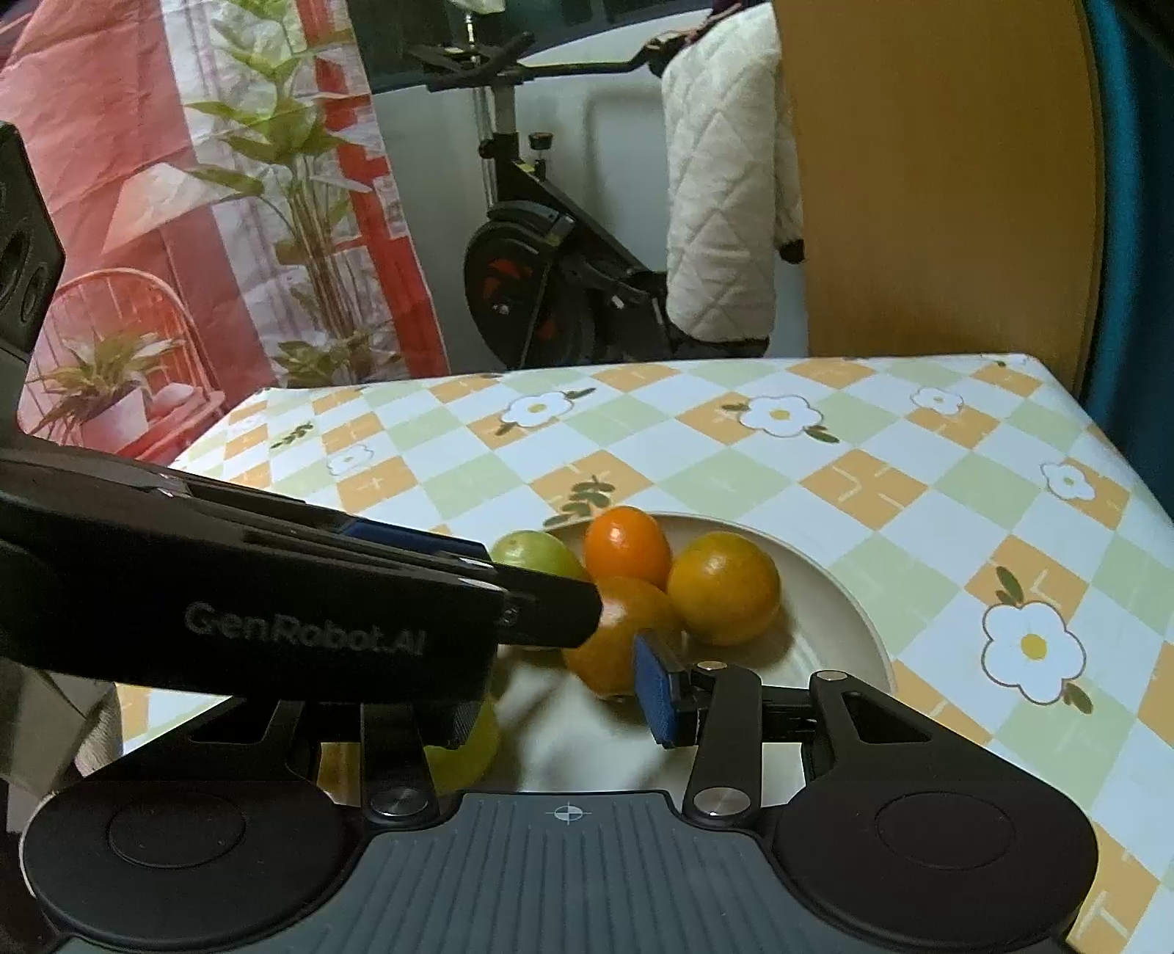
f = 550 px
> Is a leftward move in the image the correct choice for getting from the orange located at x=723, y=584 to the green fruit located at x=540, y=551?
Yes.
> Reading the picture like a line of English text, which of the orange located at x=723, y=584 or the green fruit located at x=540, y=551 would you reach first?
The green fruit.
